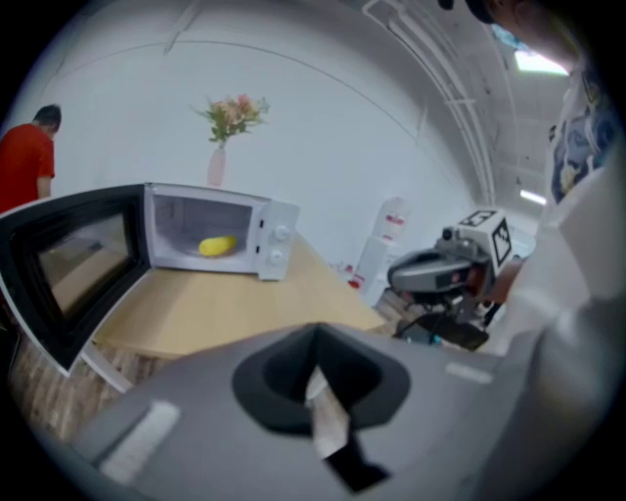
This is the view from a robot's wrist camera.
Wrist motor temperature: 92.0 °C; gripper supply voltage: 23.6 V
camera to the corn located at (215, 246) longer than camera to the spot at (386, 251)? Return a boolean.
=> False
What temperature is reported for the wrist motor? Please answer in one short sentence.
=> The wrist motor temperature is reported as 92.0 °C.
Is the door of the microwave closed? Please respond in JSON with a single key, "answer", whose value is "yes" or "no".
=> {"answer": "no"}
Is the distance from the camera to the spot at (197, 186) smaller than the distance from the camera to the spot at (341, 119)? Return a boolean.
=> True
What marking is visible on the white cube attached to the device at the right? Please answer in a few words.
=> Black-and-white square fiducial markers
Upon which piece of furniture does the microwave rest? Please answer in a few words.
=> On a wooden table
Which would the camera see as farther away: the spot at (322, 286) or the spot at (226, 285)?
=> The spot at (322, 286).
